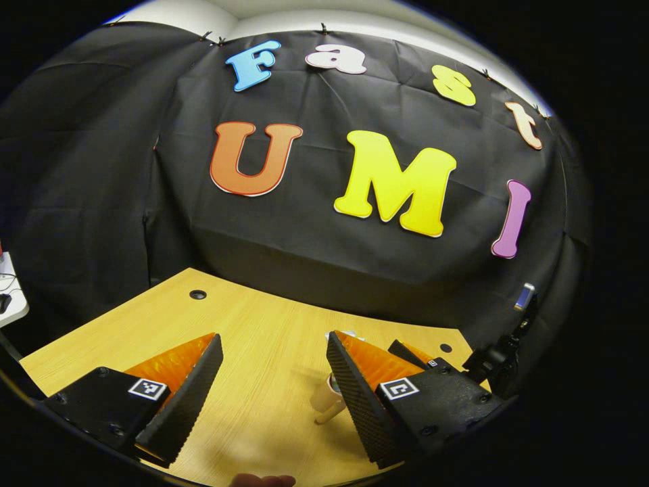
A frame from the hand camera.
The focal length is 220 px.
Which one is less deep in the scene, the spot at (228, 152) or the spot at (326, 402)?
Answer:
the spot at (326, 402)
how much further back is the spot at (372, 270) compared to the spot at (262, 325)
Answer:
about 12.9 centimeters
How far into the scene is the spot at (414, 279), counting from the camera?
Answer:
about 62.3 centimeters
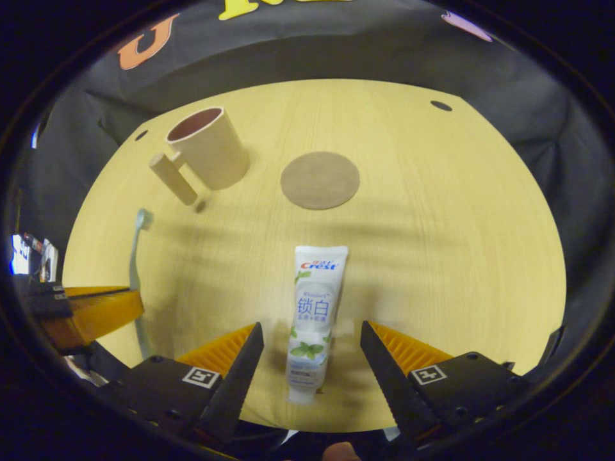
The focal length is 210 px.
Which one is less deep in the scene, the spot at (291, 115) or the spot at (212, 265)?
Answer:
the spot at (212, 265)
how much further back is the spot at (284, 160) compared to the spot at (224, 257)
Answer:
about 4.8 centimeters
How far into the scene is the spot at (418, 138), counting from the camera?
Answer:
about 23.0 centimeters
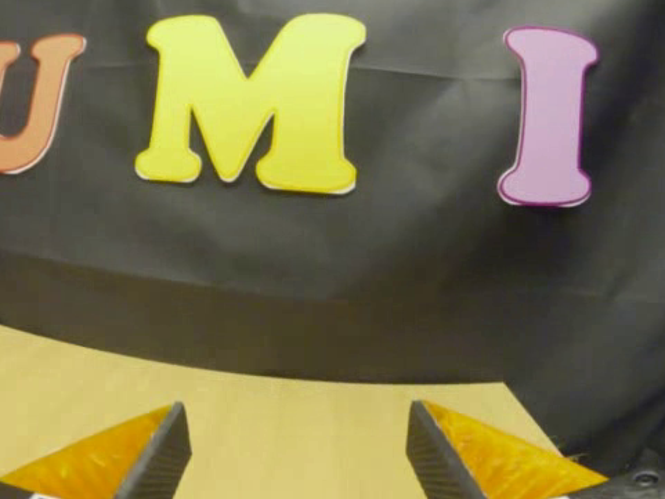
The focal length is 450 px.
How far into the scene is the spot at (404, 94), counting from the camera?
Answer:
about 65.3 centimeters
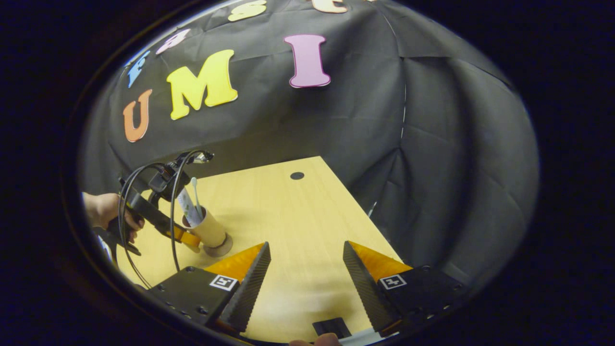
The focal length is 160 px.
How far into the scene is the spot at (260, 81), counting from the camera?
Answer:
about 53.3 centimeters
